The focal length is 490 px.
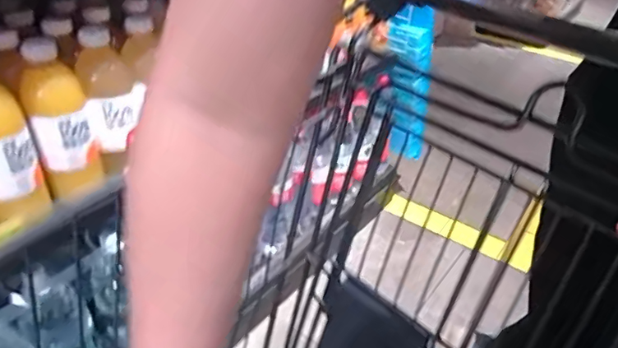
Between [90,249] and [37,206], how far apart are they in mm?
193

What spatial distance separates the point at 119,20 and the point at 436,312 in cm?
76.6

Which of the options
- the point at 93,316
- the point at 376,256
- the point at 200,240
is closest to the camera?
the point at 200,240

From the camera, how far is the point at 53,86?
0.757 metres

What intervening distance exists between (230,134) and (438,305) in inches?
10.50

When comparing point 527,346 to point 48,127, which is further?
point 48,127

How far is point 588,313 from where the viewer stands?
1.132 ft

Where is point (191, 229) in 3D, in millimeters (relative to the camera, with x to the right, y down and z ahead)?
(-65, 31, 281)

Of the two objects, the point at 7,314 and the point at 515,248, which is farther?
the point at 7,314

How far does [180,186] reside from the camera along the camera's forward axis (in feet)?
0.899

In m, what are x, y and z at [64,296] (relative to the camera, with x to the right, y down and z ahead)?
(-0.428, 0.220, 0.904)

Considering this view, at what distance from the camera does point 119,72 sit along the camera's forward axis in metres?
0.810

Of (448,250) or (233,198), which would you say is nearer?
(233,198)

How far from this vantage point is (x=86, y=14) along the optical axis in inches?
34.89

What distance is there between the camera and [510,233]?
1.267 ft

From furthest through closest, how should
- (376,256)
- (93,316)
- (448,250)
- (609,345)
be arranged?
1. (93,316)
2. (376,256)
3. (448,250)
4. (609,345)

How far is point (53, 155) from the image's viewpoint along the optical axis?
2.475 ft

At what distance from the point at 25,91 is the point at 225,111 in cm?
58.8

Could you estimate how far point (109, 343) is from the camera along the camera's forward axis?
3.175 feet

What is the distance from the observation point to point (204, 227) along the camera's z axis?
0.285 meters

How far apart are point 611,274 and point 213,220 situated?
280 mm

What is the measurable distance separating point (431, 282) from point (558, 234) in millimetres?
122

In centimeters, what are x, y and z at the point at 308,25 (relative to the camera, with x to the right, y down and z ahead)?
(0.1, -7.3, 25.1)
